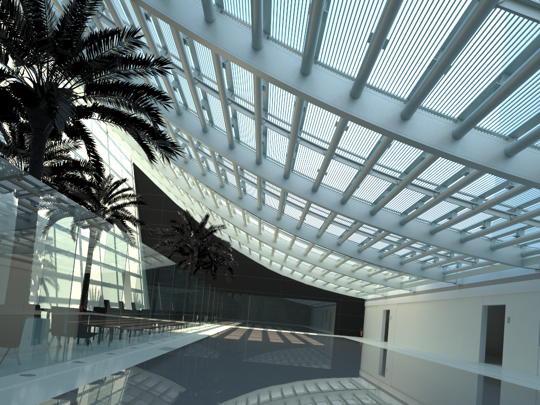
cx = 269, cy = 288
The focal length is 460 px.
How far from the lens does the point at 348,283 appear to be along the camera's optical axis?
32247mm

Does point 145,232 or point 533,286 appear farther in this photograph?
point 145,232

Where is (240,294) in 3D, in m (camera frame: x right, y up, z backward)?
(-2.42, -0.53, -37.36)

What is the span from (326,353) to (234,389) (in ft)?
31.6

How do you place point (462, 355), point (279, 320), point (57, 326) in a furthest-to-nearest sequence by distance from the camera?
point (279, 320), point (462, 355), point (57, 326)

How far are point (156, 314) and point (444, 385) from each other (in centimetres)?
857

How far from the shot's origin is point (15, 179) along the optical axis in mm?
5754

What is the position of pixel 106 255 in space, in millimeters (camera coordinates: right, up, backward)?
(-3295, 655, -9253)

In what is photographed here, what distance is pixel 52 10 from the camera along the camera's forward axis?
1375cm

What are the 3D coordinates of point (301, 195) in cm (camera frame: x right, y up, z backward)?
(98, 282, -1405)

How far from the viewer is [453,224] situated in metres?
12.6

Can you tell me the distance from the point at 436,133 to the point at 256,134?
17.0ft

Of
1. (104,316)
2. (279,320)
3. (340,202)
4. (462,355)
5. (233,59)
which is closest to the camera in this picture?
(233,59)

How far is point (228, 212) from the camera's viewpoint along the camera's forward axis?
26262mm

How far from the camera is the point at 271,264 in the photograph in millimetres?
38358

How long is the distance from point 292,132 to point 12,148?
8.66 metres

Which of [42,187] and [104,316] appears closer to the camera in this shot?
[42,187]

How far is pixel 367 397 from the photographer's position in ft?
23.5

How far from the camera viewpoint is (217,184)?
2018 centimetres

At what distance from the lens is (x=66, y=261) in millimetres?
7442

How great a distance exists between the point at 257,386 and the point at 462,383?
18.1 feet

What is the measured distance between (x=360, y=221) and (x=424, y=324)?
12337mm

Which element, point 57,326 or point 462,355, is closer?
point 57,326
